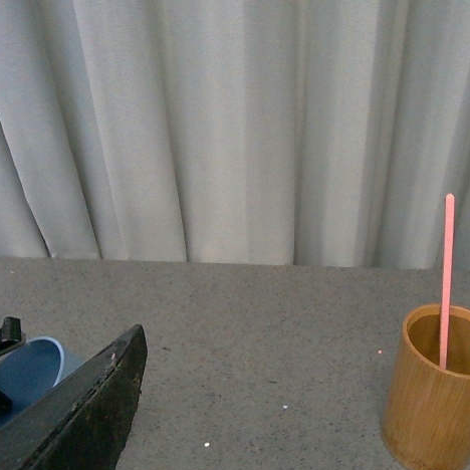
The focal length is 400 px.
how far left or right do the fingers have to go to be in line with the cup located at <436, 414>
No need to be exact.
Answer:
From here, 12 cm right.
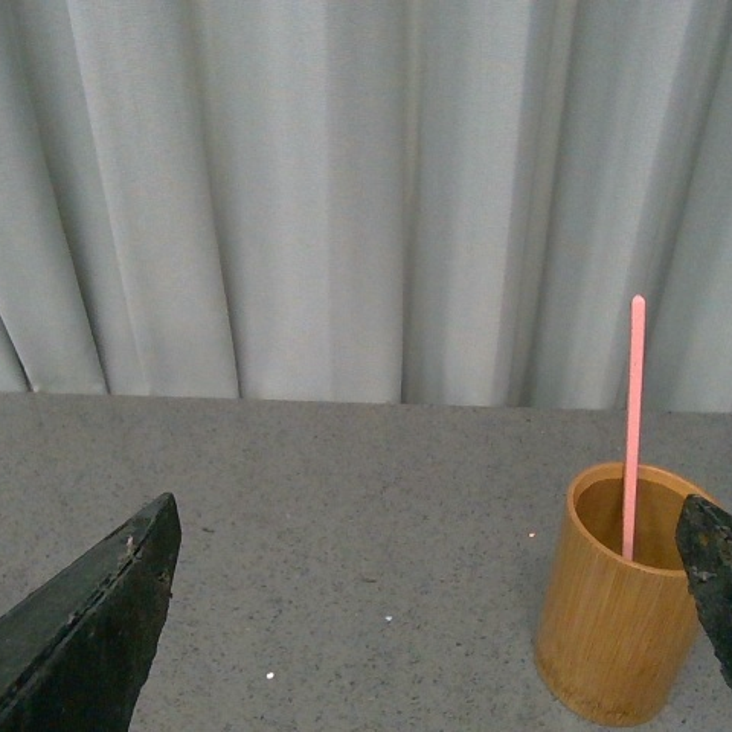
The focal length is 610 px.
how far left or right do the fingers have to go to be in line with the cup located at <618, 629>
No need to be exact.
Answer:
From here, 12 cm right.
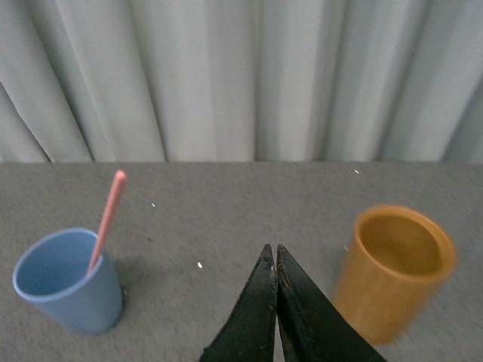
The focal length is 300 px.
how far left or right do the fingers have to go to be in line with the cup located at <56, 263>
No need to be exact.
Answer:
From here, 20 cm left.
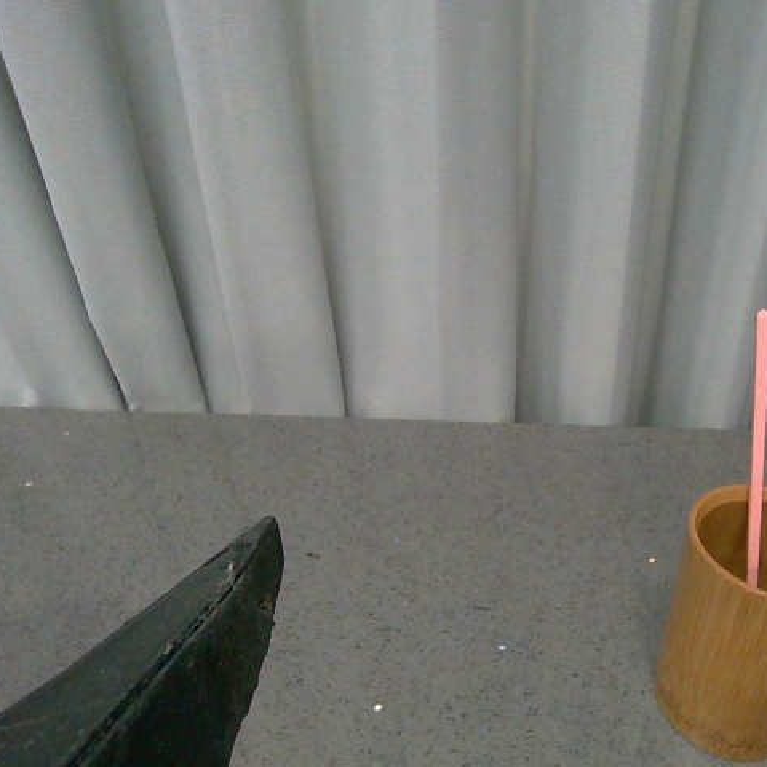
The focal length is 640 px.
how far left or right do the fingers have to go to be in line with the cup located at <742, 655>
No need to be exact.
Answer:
From here, 12 cm right.
